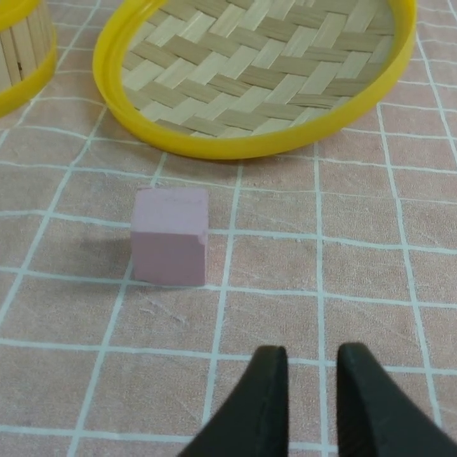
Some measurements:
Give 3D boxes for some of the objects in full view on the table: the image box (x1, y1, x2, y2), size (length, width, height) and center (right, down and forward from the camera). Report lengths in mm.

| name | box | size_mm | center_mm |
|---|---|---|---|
| pink cube | [131, 188, 208, 286] | [34, 33, 34] | [-27, 6, 285] |

